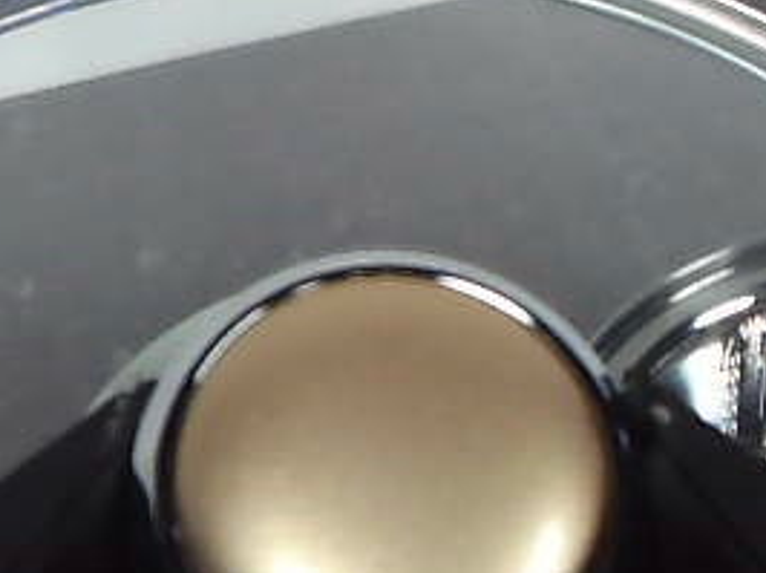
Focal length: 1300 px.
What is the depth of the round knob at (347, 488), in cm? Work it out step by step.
Physical span ≈ 3.4 cm
Endpoints: (171, 488), (614, 488)
Span in pixels = 614 − 171 = 443 px
Depth = focal length × physical span / span in pixels = 1300 × 3.4 / 443 = 10.0 cm
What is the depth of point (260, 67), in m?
0.849
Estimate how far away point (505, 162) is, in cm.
73.1
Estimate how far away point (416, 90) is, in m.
0.802
